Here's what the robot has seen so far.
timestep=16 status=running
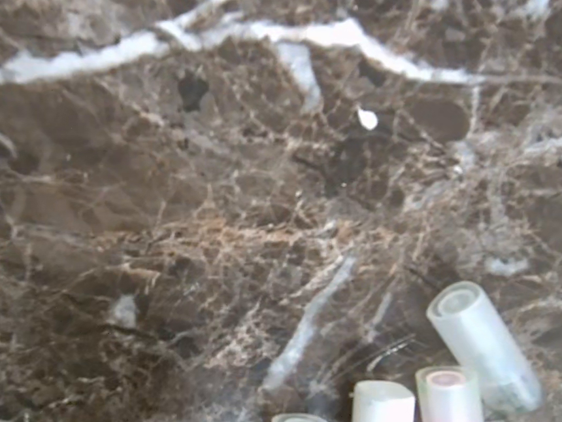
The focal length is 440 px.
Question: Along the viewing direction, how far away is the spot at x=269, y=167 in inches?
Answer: Around 4.8 inches.

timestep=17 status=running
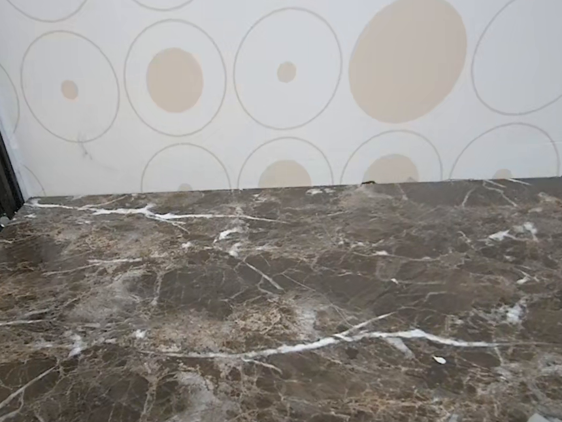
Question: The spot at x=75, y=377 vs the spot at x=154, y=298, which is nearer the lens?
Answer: The closer one is the spot at x=75, y=377.

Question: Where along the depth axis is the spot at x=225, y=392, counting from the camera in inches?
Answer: Roughly 9.6 inches from the viewpoint.

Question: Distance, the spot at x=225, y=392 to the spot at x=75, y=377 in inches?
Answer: Just about 3.8 inches.

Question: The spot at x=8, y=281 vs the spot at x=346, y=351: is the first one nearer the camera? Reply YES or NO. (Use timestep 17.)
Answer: NO

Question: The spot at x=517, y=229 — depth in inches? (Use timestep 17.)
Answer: Looks like 15.6 inches.

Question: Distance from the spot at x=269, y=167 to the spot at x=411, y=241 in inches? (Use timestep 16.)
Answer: It's about 1.9 inches.

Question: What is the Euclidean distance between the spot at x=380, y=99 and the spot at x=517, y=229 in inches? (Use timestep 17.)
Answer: My estimate is 6.7 inches.

